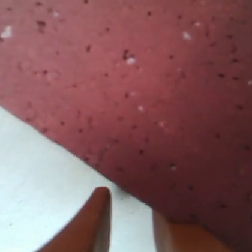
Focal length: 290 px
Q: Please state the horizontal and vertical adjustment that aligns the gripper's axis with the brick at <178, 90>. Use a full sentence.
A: To point right at the brick at <178, 90>, I need to shift 1 cm to the right and 5 cm up.
